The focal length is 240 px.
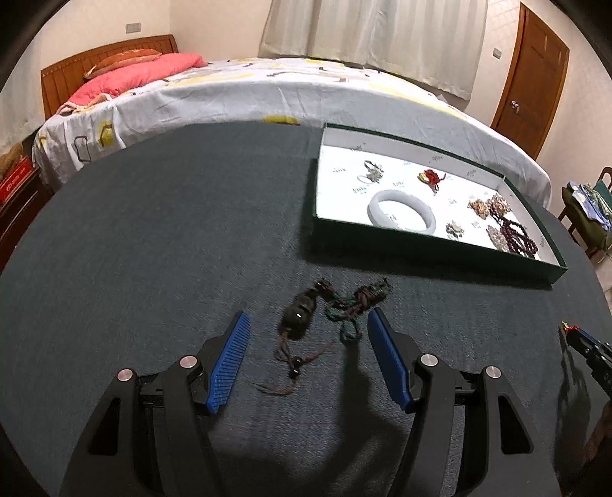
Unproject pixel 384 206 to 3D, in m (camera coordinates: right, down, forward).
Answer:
(0.076, -0.050, 0.222)

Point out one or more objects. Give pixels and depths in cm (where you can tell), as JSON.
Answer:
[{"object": "small red knot charm", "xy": [432, 177], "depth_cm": 26.5}, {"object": "round table", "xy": [152, 229], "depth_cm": 17.9}, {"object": "dark red bead string", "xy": [514, 235]}, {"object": "pale white bangle", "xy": [402, 210]}]

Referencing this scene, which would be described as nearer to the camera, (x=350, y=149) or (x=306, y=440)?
(x=306, y=440)

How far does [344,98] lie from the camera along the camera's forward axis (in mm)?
403

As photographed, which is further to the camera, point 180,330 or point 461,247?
point 461,247

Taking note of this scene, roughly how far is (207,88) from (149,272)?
48.3 centimetres

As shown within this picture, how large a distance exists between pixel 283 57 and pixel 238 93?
1410mm

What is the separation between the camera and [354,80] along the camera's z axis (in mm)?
525

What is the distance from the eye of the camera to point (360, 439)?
0.095 meters

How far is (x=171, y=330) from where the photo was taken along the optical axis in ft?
0.408

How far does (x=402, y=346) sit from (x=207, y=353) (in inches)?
2.95

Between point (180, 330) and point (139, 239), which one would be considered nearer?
point (180, 330)

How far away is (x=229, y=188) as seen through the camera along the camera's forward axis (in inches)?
8.94

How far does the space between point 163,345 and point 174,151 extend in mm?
303

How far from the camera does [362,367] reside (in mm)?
123

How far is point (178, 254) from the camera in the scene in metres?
0.164

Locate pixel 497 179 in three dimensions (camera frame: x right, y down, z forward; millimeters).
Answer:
(328, -133, 295)

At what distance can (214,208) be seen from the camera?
0.204 meters
